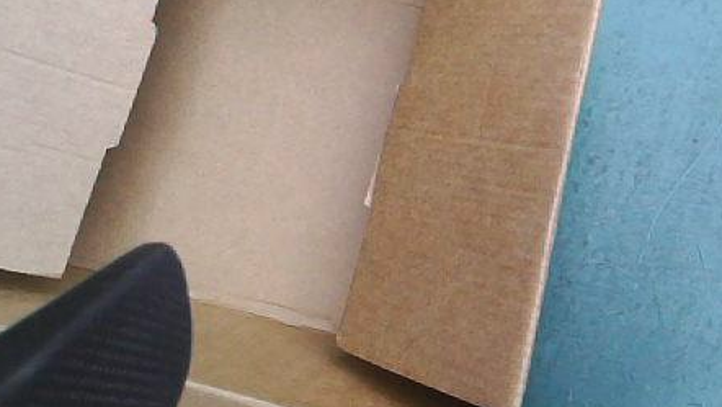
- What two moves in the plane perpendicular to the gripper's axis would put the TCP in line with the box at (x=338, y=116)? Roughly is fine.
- left by 7 cm / down by 9 cm
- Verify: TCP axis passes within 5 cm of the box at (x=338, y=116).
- no
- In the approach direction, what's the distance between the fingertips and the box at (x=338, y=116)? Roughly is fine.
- 28 cm
